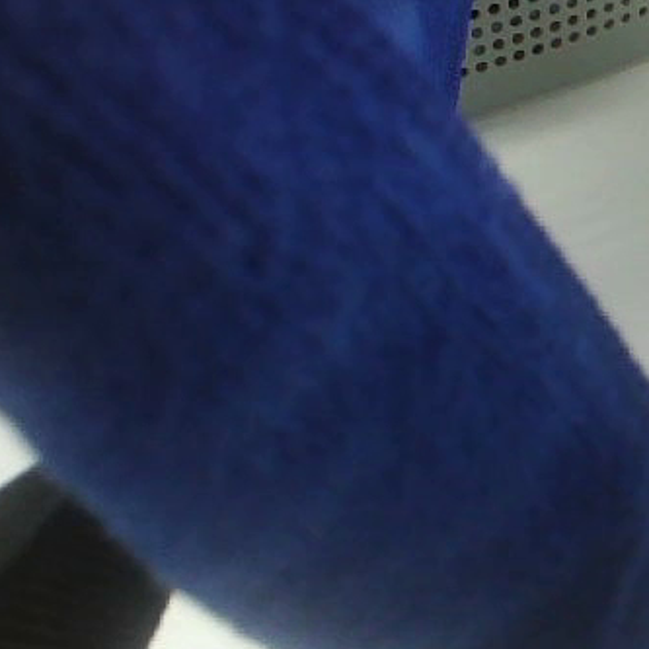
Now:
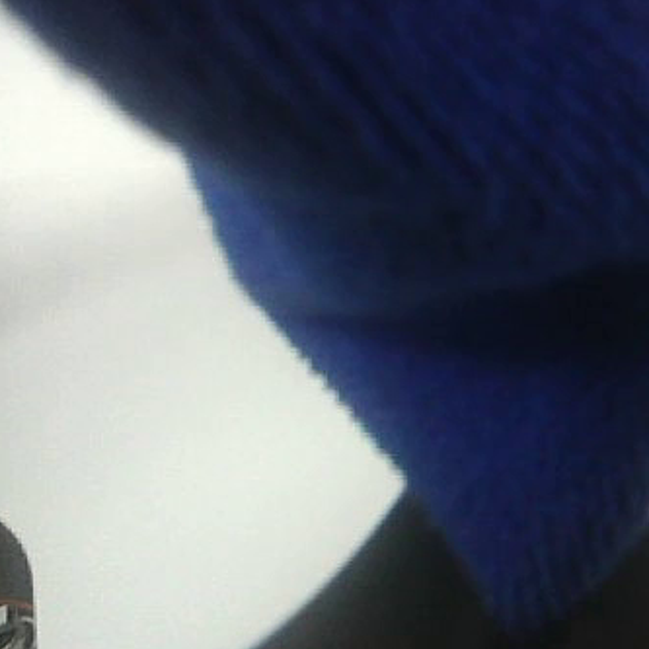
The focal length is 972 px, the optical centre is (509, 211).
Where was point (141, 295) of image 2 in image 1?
out of view
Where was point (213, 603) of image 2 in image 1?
out of view
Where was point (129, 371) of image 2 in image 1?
out of view
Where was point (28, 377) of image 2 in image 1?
out of view
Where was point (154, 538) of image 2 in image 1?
out of view
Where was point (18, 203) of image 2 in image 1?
out of view
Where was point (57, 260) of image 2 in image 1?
out of view
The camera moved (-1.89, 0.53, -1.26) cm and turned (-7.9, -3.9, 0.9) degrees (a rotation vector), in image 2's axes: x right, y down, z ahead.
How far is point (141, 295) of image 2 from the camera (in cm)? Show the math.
Same point in image 1: out of view, so can't triangulate
Depth ≈ 43.4 cm
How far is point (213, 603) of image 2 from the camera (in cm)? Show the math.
Same point in image 1: out of view, so can't triangulate
Depth ≈ 34.0 cm
